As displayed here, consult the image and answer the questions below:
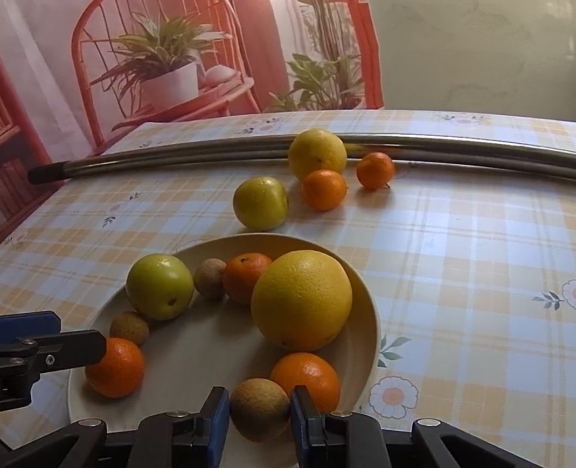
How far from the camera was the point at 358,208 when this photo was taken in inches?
13.92

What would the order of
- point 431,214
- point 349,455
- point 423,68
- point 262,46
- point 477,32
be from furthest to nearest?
1. point 423,68
2. point 477,32
3. point 262,46
4. point 431,214
5. point 349,455

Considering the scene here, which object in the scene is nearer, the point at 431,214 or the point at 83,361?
the point at 83,361

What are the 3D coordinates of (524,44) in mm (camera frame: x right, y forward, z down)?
(815, 1113, -691)

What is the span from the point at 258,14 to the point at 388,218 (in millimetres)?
828

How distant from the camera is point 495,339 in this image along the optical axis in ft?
0.706

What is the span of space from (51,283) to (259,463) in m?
0.309

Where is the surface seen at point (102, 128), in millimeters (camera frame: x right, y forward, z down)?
(-396, 796, -243)

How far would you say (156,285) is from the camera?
256mm

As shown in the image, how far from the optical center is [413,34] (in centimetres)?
124.4

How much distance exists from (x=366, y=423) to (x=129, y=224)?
1.276 ft

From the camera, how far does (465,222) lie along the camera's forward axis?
308mm

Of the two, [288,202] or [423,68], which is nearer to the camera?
[288,202]

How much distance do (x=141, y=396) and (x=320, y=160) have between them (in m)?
0.246

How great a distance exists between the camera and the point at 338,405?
18.3 centimetres

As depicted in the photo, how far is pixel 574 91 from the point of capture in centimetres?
111.5

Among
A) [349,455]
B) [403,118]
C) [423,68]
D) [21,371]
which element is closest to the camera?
[349,455]

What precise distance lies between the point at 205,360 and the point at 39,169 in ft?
1.952

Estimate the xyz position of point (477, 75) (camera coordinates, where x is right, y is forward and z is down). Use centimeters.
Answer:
(67.0, 124.7, -58.9)

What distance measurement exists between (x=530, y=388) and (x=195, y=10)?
0.946m

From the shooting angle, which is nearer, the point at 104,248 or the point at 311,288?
the point at 311,288

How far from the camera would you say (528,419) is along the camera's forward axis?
0.169m

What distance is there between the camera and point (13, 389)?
0.127 m
